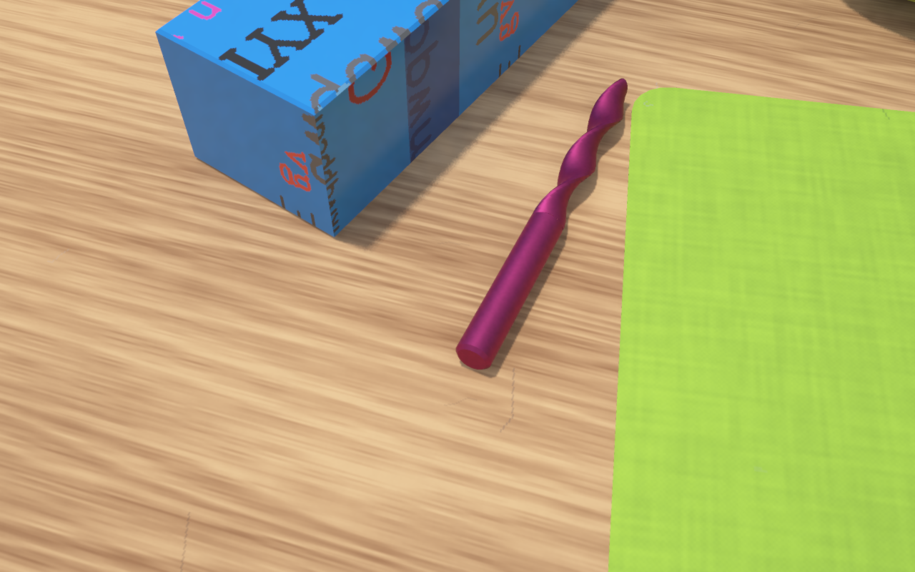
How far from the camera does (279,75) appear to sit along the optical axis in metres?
0.195

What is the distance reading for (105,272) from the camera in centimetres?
21.4

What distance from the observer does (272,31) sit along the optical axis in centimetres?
20.4

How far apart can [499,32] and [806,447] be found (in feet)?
0.427

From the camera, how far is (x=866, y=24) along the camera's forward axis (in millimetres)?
272

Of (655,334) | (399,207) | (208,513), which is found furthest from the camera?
(399,207)

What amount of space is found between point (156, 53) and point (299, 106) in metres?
0.095

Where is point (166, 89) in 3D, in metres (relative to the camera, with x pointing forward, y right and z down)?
(0.253, -0.081, -0.055)

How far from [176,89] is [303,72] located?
4.1 centimetres

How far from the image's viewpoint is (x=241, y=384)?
0.644ft

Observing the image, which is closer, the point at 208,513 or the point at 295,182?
the point at 208,513

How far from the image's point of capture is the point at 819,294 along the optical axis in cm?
21.1

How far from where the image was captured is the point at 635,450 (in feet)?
0.614

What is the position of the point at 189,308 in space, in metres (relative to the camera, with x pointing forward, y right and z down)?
(0.208, -0.062, 0.005)

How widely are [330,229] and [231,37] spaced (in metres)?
0.049

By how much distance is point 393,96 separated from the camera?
212mm

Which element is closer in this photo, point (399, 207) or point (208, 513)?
point (208, 513)

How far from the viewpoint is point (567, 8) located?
27.3cm

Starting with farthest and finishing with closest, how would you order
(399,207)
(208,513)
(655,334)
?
(399,207)
(655,334)
(208,513)

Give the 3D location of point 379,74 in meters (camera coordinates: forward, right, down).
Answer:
(0.202, -0.017, -0.047)

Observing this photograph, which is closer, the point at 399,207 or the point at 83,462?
the point at 83,462

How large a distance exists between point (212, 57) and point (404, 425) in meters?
0.090

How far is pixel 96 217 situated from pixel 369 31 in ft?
0.273
